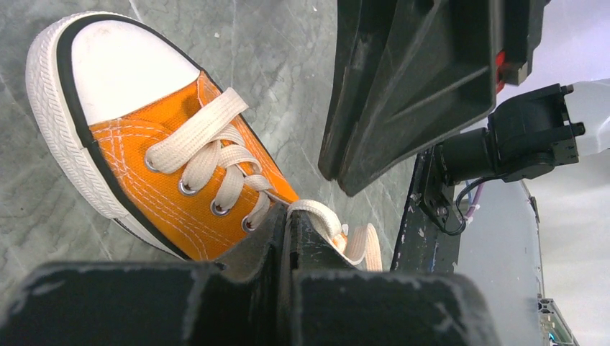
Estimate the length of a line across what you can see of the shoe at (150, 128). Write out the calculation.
Real span ≈ 8.1 cm
Edge pixels: (73, 184), (214, 83)
Span in the image = √((214 - 73)² + (184 - 83)²) = 173 px
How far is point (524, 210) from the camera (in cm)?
72.9
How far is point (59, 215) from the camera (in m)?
0.137
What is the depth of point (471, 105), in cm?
14.6
